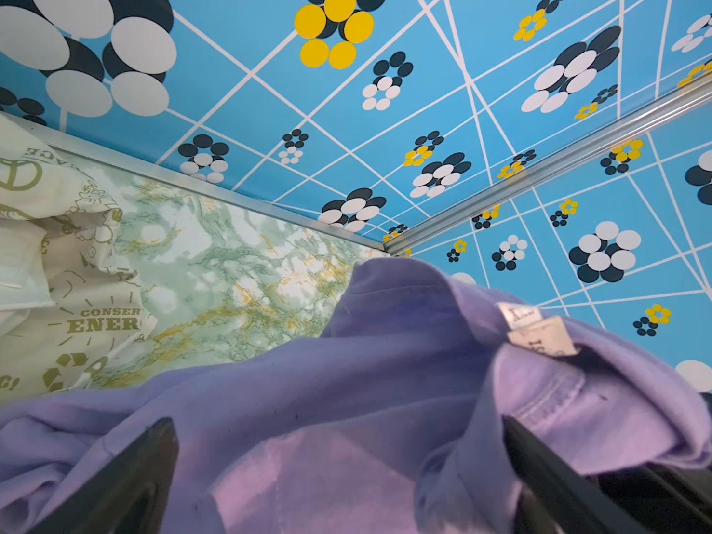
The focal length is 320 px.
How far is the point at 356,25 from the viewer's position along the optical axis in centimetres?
33.6

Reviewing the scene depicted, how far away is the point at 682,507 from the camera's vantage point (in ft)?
0.435

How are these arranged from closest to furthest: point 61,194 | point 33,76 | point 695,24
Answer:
point 61,194 < point 33,76 < point 695,24

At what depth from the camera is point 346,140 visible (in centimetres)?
49.6

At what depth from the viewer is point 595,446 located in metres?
0.104

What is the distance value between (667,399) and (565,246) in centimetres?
68.6

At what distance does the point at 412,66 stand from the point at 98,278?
40.9 centimetres

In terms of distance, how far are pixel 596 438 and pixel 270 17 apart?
1.236ft

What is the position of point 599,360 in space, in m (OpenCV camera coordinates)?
(0.076, 0.027, 0.110)

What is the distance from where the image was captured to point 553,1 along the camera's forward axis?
37.6cm

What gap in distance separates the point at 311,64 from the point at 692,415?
15.62 inches

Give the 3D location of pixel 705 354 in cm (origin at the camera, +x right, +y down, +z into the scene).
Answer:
(56.7, 13.3, 57.8)

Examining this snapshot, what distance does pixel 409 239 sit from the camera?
34.48 inches

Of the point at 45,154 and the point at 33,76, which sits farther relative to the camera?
the point at 33,76

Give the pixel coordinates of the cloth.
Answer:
(351, 380)

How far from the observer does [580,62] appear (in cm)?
47.9

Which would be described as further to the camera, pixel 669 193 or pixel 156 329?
pixel 669 193

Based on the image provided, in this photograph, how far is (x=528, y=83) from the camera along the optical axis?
0.488 m
